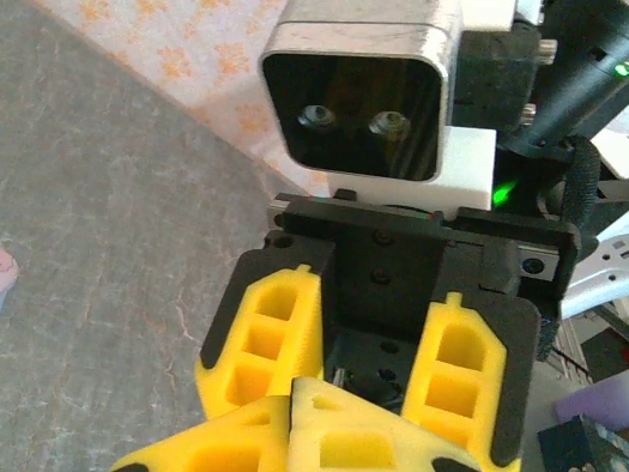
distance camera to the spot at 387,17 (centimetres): 10
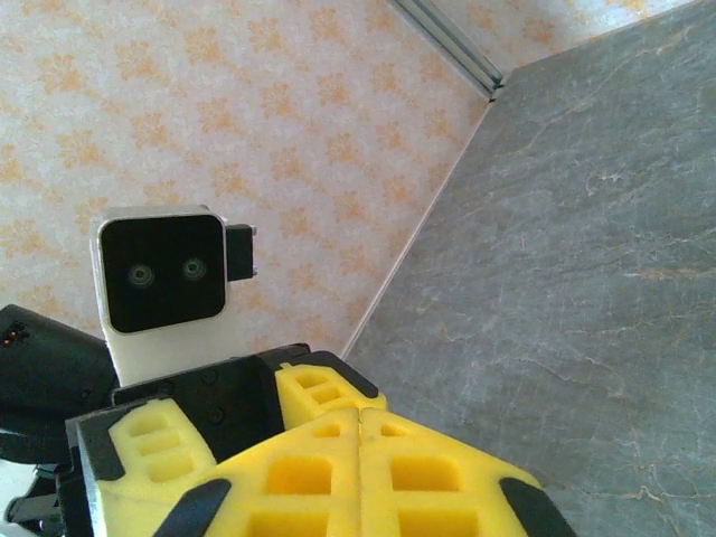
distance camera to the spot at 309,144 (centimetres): 70
